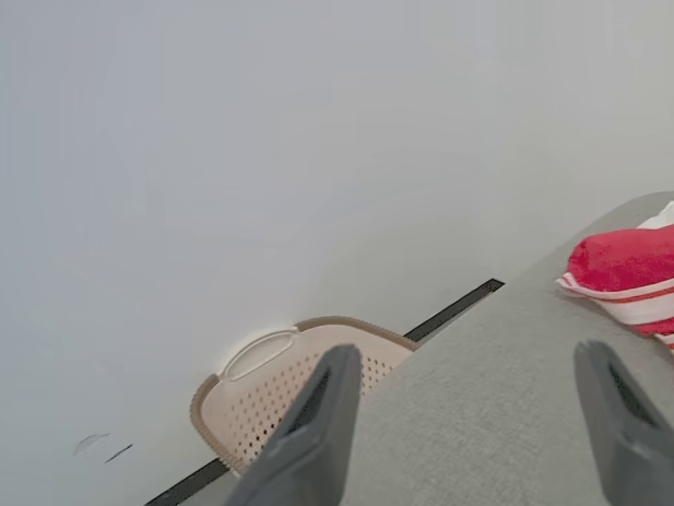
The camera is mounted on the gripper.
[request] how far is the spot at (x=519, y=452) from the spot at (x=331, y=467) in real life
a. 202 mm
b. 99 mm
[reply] a. 202 mm
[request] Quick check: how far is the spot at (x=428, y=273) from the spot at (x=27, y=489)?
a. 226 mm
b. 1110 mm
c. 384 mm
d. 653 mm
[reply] d. 653 mm
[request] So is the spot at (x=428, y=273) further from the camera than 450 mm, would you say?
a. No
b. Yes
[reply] b. Yes
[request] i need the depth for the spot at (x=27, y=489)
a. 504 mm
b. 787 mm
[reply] b. 787 mm
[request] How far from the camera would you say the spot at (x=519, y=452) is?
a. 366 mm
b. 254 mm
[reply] b. 254 mm
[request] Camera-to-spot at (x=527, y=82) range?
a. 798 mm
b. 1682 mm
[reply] a. 798 mm
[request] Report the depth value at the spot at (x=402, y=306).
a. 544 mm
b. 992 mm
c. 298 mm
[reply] b. 992 mm
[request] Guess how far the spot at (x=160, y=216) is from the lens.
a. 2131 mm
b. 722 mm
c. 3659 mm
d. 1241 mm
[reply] b. 722 mm
